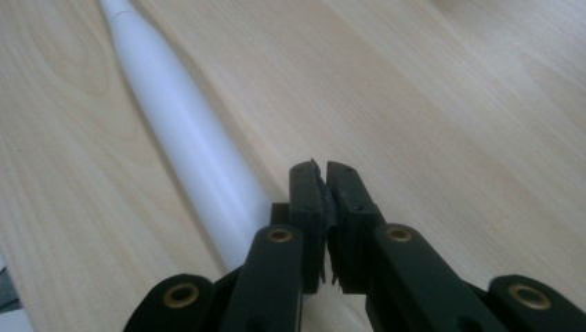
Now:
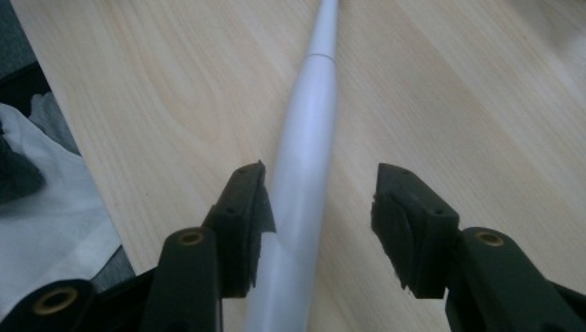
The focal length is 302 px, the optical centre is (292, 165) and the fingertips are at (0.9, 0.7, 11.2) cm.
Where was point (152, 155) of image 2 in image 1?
[30, 113]
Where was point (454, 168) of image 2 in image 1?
[353, 108]
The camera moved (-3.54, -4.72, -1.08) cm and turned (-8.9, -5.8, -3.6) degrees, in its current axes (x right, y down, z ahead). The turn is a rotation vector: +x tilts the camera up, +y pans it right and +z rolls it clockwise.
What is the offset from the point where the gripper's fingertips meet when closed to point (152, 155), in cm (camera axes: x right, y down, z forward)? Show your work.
Match in image 1: (30, 113)
Lens distortion: small
Corrected for the turn = (30, 113) rotated by (8.9, 5.8, 3.6) degrees = (75, 54)
Parallax in y = 54 - 155 = -101 px
Pixels from centre = 54 - 165 = -111 px
Depth = (focal length × move down - pixels from centre × move ahead) / parallax = (302 × (-4.72) - (-111) × (-1.08)) / (-101) = (-1425.44 - 119.88) / (-101) = -1545.32 / (-101) = 15.3 cm
Right of the camera = (x - centre x) × depth / focal length = (152 - 292) × 15.3 / 302 = -7.1 cm
Down from the camera = (y - centre y) × depth / focal length = (155 - 165) × 15.3 / 302 = -0.5 cm
Offset = (right, down, depth) - fingertips = (-7.1, -0.5, 15.3) - (0.9, 0.7, 11.2) = (-8.0, -1.2, 4.1) cm
Is that point where the fingertips would close? no
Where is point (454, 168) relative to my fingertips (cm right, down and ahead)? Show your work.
Match in image 1: (353, 108)
Lens distortion: small
Corrected for the turn = (353, 108) rotated by (8.9, 5.8, 3.6) degrees = (394, 61)
Parallax in y = 61 - 168 = -107 px
Pixels from centre = 61 - 165 = -104 px
Depth = (focal length × move down - pixels from centre × move ahead) / parallax = (302 × (-4.72) - (-104) × (-1.08)) / (-107) = (-1425.44 - 112.32) / (-107) = -1537.76 / (-107) = 14.4 cm
Right of the camera = (x - centre x) × depth / focal length = (454 - 292) × 14.4 / 302 = 7.7 cm
Down from the camera = (y - centre y) × depth / focal length = (168 - 165) × 14.4 / 302 = 0.1 cm
Offset = (right, down, depth) - fingertips = (7.7, 0.1, 14.4) - (0.9, 0.7, 11.2) = (6.8, -0.6, 3.2) cm
Is that point where the fingertips would close? no
